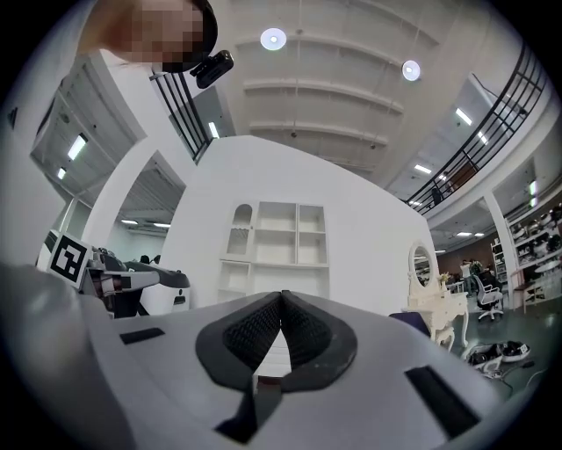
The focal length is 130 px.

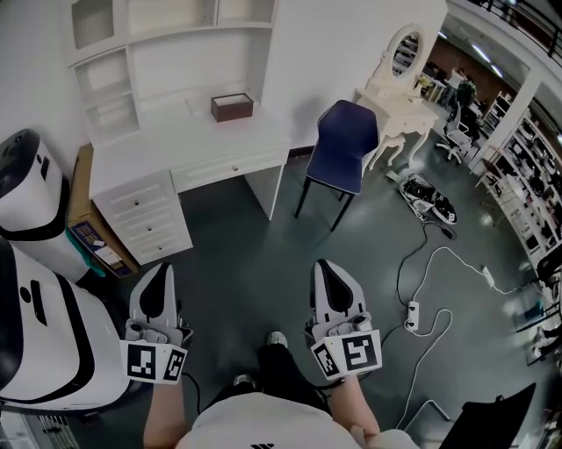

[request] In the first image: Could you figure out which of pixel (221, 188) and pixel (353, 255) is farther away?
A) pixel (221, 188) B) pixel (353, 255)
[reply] A
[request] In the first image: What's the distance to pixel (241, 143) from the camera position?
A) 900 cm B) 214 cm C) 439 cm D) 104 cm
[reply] B
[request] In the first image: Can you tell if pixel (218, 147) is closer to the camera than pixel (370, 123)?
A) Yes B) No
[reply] A
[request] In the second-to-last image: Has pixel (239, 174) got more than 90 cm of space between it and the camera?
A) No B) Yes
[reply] B
